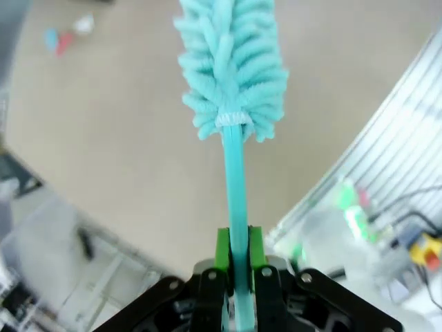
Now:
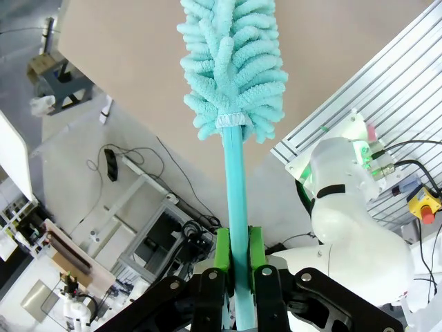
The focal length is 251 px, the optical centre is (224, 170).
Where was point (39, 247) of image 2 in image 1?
[26, 326]
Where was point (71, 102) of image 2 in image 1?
[37, 183]
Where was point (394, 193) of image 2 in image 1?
[393, 247]
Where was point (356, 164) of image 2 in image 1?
[354, 237]
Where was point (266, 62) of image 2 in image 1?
moved
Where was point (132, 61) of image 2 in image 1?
[85, 158]
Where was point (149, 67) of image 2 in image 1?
[104, 165]
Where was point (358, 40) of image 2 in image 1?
[348, 106]
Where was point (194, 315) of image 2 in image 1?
on the gripper
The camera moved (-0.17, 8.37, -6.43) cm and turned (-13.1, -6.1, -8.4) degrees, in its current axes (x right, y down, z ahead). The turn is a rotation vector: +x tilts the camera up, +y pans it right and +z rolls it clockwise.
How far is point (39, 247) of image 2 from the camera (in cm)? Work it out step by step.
In image 1: (26, 326)
Lens distortion: too large to triangulate
Estimated depth ≈ 409.6 cm
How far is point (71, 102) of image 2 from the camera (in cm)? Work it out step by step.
In image 1: (37, 183)
Lens distortion: too large to triangulate
Estimated depth ≈ 167.8 cm
